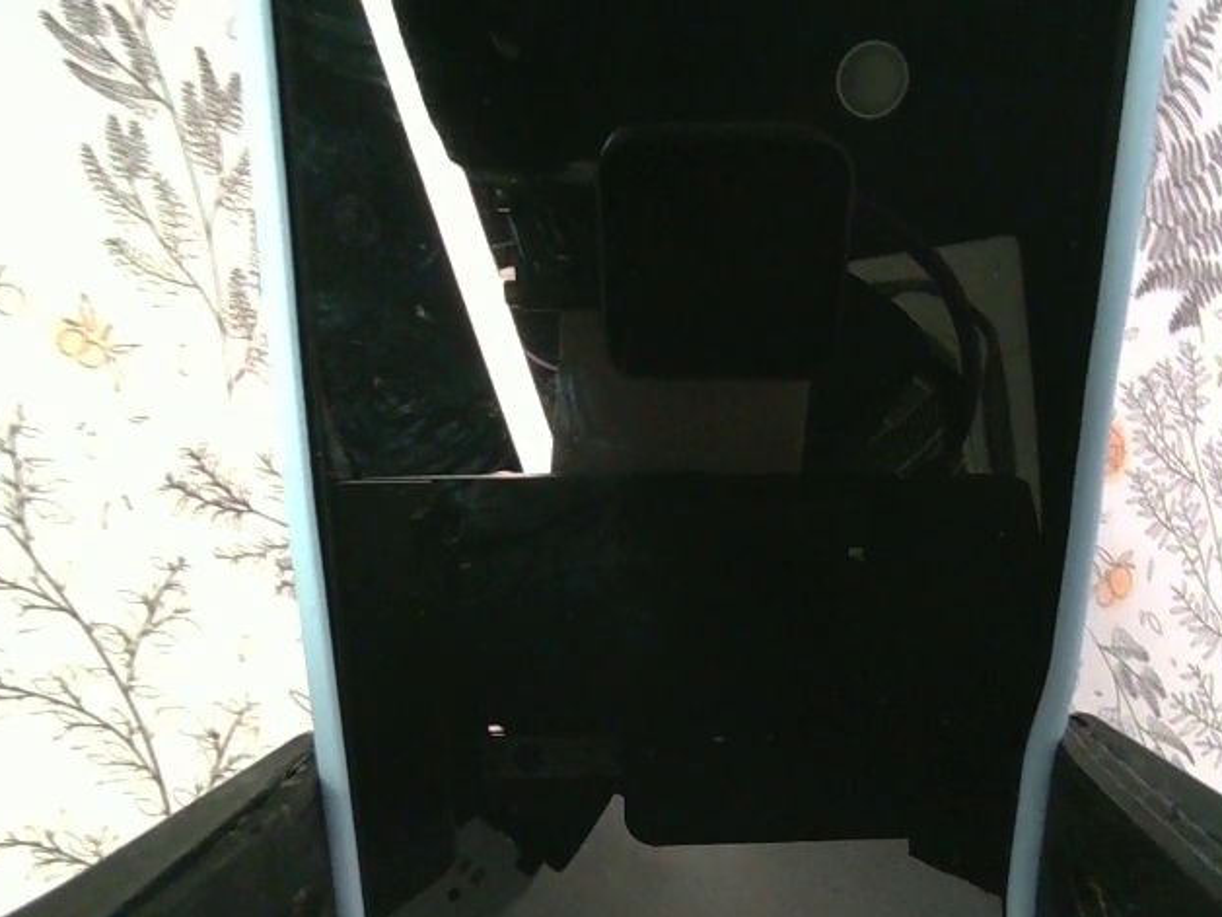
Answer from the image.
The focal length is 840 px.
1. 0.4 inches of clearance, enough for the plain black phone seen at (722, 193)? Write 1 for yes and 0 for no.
0
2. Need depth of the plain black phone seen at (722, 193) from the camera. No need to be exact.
3 inches
